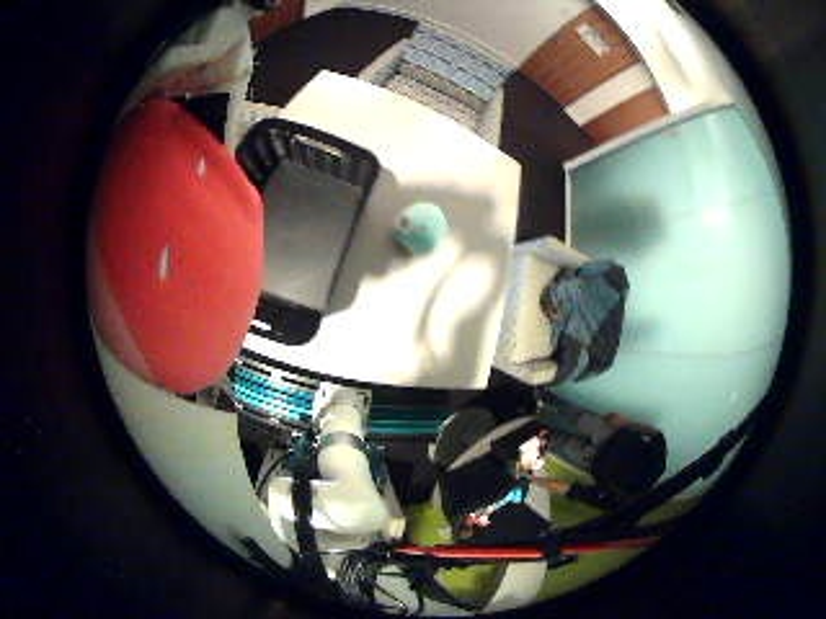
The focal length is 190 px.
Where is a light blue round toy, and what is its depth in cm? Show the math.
Location: (422, 225)
Endpoints: (402, 245), (437, 210)
Apparent size = sqrt((437 - 402)**2 + (245 - 210)**2) = 49 px
Actual size ~ 10.7 cm
Depth = focal length * actual size / apparent size = 190 * 10.7 / 49 = 41.5 cm
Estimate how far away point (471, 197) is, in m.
0.57
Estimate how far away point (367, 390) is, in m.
0.42
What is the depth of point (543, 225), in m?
1.97
